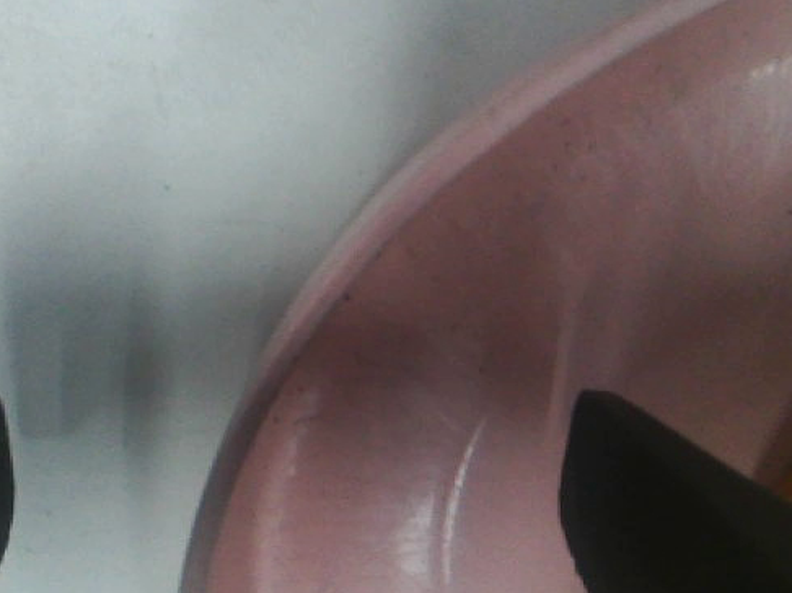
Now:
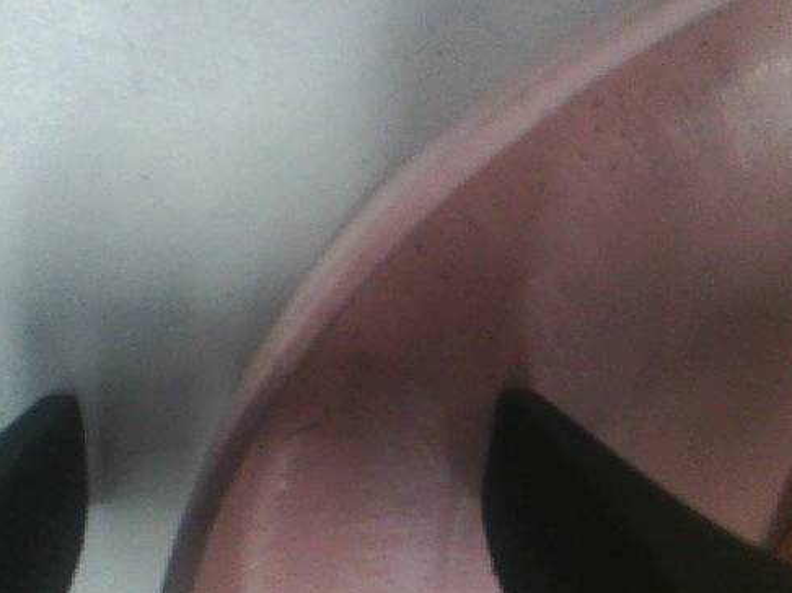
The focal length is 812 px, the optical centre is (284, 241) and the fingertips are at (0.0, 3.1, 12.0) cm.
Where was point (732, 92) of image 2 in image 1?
[686, 111]
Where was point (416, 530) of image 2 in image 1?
[411, 510]
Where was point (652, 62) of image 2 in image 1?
[607, 85]
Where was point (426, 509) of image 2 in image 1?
[420, 490]
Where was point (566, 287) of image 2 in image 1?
[546, 283]
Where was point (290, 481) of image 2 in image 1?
[298, 468]
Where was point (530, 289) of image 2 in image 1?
[514, 285]
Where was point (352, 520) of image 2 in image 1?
[355, 506]
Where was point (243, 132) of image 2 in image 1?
[255, 145]
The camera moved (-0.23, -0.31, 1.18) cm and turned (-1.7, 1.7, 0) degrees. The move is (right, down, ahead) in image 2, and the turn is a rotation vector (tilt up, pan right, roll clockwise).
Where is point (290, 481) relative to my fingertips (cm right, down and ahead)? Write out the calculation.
Same point in image 1: (298, 468)
Lens distortion: small
Corrected for the turn = (298, 468) rotated by (1.7, -1.7, 0) degrees = (274, 442)
Shift in y = 442 − 481 = -39 px
Pixels from centre = 442 − 241 = 201 px
Depth = (focal length × move down − pixels from centre × move ahead) / shift = (812 × (-0.31) − 201 × 1.18) / (-39) = (-251.72 − 237.18) / (-39) = -488.9 / (-39) = 12.5 cm
Right of the camera = (x − centre x) × depth / focal length = (290 − 284) × 12.5 / 812 = 0.1 cm
Down from the camera = (y − centre y) × depth / focal length = (481 − 241) × 12.5 / 812 = 3.7 cm
Offset = (right, down, depth) − fingertips = (0.1, 3.7, 12.5) − (0.0, 3.1, 12.0) = (0.1, 0.6, 0.5) cm
Between the fingers? yes
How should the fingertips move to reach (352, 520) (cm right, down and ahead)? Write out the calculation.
Same point in image 1: (355, 506)
Lens distortion: small
Corrected for the turn = (355, 506) rotated by (1.7, -1.7, 0) degrees = (330, 479)
Shift in y = 479 − 520 = -41 px
Pixels from centre = 479 − 241 = 238 px
Depth = (focal length × move down − pixels from centre × move ahead) / shift = (812 × (-0.31) − 238 × 1.18) / (-41) = (-251.72 − 280.84) / (-41) = -532.56 / (-41) = 13.0 cm
Right of the camera = (x − centre x) × depth / focal length = (352 − 284) × 13.0 / 812 = 1.1 cm
Down from the camera = (y − centre y) × depth / focal length = (520 − 241) × 13.0 / 812 = 4.5 cm
Offset = (right, down, depth) − fingertips = (1.1, 4.5, 13.0) − (0.0, 3.1, 12.0) = (1.1, 1.4, 1.0) cm
Between the fingers? maybe
